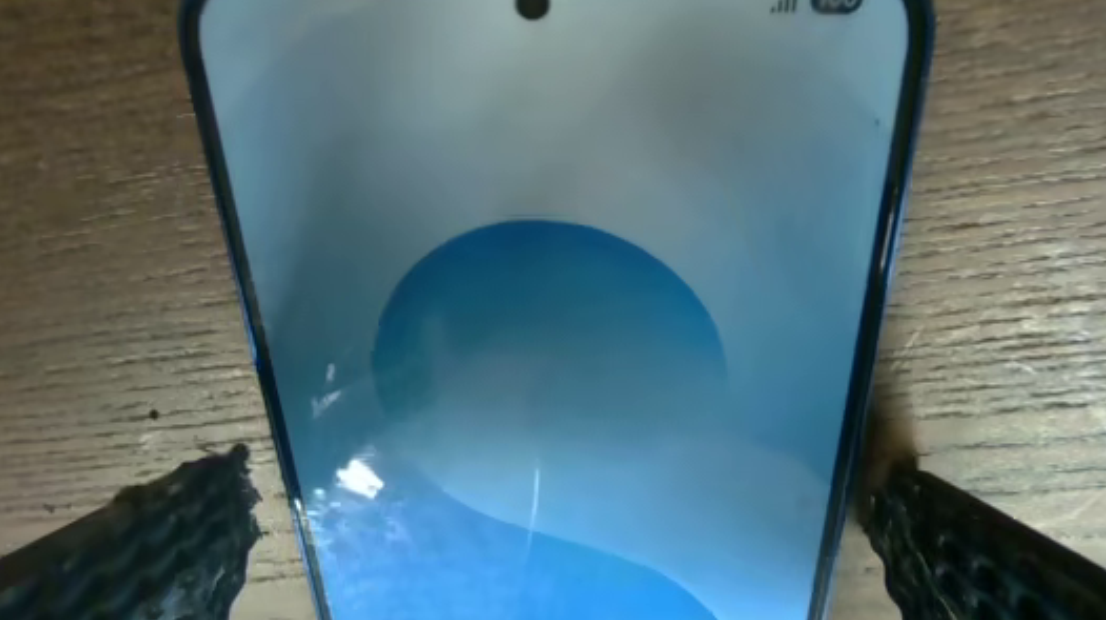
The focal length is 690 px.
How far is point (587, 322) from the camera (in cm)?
8.2
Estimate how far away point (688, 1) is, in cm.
6.8
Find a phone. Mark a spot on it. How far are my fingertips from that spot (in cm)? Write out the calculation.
Where the fingertips would meet: pixel (570, 501), depth ≈ 9.5 cm
Phone: pixel (560, 141), depth ≈ 7.5 cm
Forward = object depth - fingertip depth = 7.5 - 9.5 = -2.0 cm
Right of the fingertips ≈ -0.1 cm
Down from the fingertips ≈ -4.7 cm
Distance = sqrt(forward^2 + right^2 + down^2) = sqrt((-2.0)^2 + (-0.1)^2 + (-4.7)^2) = 5.1 cm
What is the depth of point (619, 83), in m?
0.072
